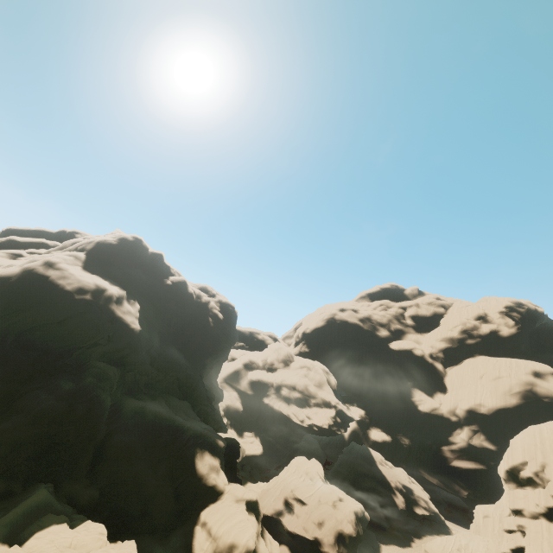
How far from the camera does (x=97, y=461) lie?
1073 inches

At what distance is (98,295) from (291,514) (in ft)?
137

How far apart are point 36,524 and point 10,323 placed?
57.8 ft

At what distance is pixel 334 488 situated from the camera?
50125mm

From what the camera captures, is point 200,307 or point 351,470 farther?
point 351,470

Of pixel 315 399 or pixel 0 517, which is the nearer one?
pixel 0 517

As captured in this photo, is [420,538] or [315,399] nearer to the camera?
[420,538]

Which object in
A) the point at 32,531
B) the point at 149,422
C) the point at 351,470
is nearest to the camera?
the point at 32,531

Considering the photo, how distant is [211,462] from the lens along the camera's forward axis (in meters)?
32.6

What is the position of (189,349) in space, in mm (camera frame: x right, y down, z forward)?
(-14918, 12543, 47500)

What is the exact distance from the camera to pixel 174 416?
3566 cm

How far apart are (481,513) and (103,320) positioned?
70.1m

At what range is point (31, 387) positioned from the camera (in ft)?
86.1

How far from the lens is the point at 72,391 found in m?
27.1

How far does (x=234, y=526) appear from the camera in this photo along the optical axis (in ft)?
85.7

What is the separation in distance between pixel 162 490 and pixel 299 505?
24.4m

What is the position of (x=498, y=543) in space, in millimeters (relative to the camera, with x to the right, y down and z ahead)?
(32741, 39225, 40688)

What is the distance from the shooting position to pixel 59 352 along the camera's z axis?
28578 millimetres

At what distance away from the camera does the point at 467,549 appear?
38.1 meters

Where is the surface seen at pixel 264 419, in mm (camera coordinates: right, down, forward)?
(-2995, 36720, 71000)

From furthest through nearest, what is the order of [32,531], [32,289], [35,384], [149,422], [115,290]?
1. [115,290]
2. [149,422]
3. [32,289]
4. [35,384]
5. [32,531]

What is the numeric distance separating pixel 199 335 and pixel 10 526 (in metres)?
33.6

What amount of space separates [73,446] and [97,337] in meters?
10.6
